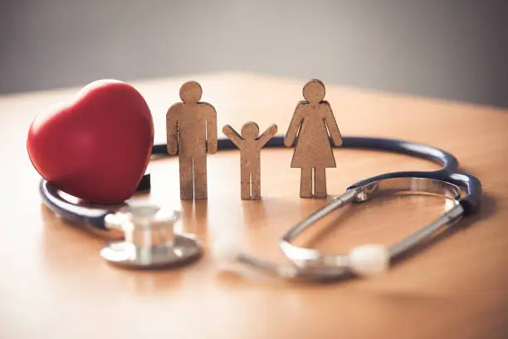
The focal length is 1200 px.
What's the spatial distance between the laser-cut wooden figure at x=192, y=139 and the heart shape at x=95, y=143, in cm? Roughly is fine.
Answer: 6 centimetres
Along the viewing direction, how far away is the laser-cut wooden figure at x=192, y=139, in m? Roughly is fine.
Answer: 0.66 metres
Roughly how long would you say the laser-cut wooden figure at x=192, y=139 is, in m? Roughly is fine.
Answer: 0.06 metres
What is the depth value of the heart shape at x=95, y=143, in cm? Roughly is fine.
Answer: 64 centimetres
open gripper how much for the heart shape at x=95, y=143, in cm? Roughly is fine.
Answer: 7 centimetres
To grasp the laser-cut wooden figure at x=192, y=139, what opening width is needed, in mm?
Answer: 27 millimetres
